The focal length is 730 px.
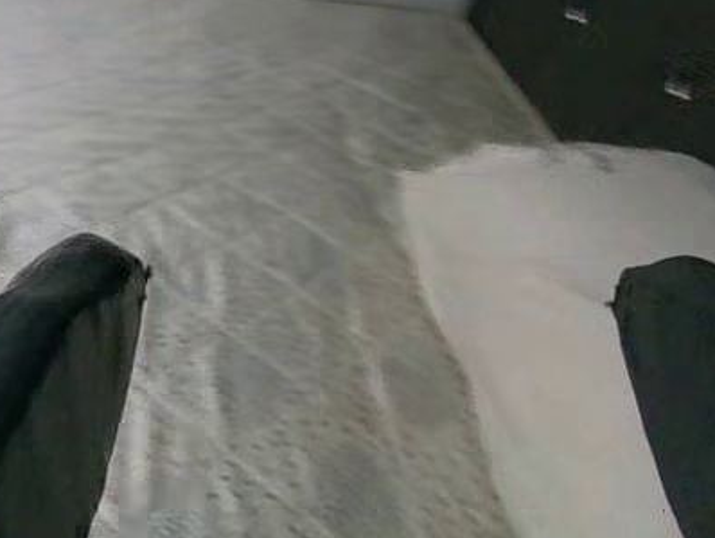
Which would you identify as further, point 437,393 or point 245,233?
point 245,233

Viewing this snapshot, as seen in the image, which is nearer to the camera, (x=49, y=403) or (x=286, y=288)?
(x=49, y=403)

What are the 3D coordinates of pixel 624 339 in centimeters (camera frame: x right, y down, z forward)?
(3.9, 1.0, 10.9)

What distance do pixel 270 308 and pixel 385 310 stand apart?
0.113 metres

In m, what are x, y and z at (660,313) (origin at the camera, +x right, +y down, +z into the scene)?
(0.039, 0.006, 0.096)

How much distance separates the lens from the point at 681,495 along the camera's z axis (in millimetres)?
91

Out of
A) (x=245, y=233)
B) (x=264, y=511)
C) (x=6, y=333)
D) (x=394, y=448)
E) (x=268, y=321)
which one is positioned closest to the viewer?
(x=6, y=333)

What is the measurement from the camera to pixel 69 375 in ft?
0.239

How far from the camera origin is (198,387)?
59.1 cm

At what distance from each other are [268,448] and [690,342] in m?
0.503

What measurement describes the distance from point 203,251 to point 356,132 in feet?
1.133

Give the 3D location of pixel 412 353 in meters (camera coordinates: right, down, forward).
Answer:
(0.050, 0.077, 0.676)

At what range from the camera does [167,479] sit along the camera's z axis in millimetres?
522

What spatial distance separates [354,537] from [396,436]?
100mm

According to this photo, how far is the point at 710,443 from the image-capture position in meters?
0.084

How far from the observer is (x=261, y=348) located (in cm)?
63.9

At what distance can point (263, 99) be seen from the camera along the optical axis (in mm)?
1007

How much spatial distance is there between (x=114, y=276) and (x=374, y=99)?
3.354 feet

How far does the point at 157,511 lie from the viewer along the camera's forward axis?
1.643ft

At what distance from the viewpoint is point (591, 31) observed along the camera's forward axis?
998 mm

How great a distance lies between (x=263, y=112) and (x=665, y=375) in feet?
3.030

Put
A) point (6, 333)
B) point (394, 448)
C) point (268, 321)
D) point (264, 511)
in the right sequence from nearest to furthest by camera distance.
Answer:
point (6, 333), point (264, 511), point (394, 448), point (268, 321)

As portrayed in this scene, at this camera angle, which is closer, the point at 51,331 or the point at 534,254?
the point at 51,331
